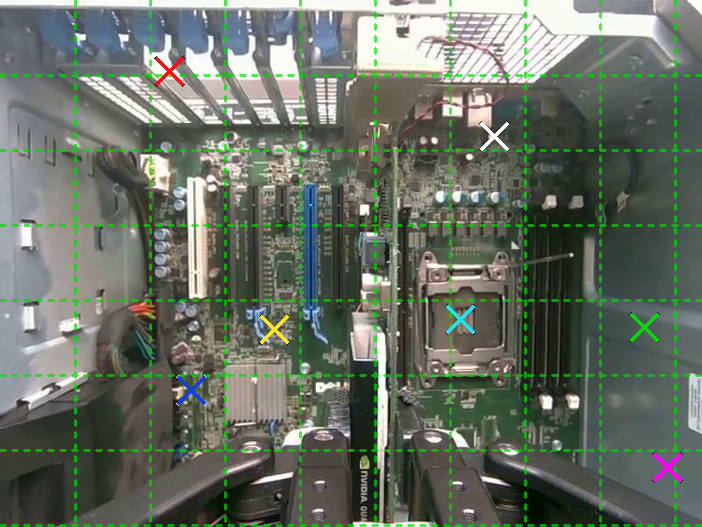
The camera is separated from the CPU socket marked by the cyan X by 326 mm.
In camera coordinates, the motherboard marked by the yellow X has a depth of 323 mm.
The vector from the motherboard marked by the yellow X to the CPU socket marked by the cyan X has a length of 140 mm.
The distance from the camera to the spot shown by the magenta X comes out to 246 mm.
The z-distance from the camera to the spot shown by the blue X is 322 mm.
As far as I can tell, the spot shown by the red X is 220 mm from the camera.
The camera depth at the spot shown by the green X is 266 mm.
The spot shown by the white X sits 317 mm from the camera.
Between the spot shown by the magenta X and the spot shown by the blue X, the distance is 312 mm.
